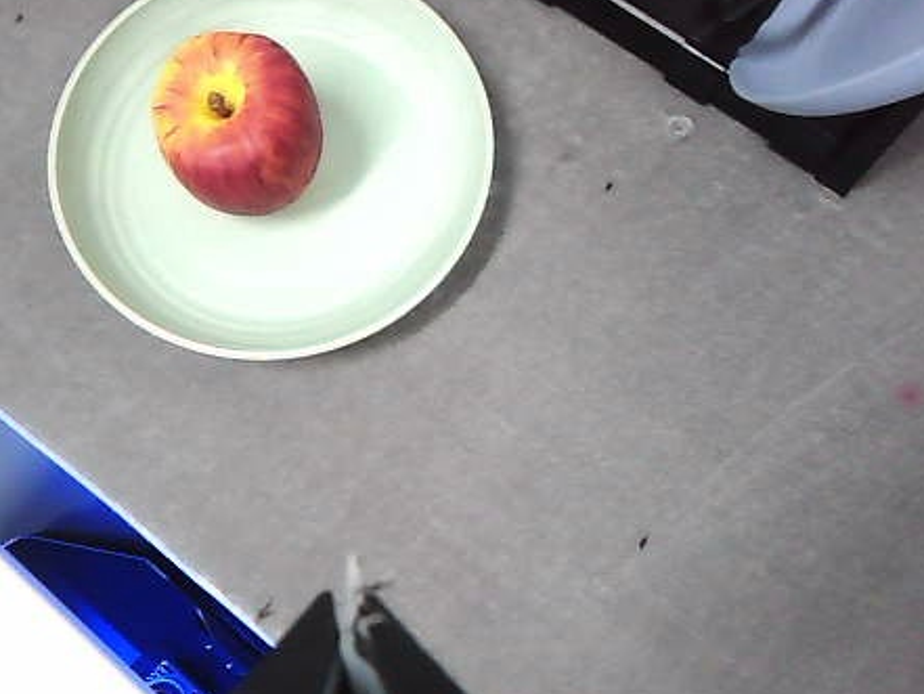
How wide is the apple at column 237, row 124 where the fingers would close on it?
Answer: 0.069 m
